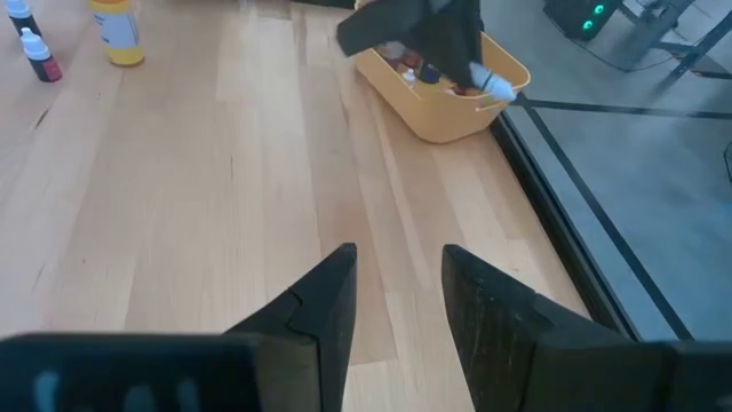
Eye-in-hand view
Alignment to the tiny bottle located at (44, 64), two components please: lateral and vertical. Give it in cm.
31.6 centimetres to the left; 5.6 centimetres up
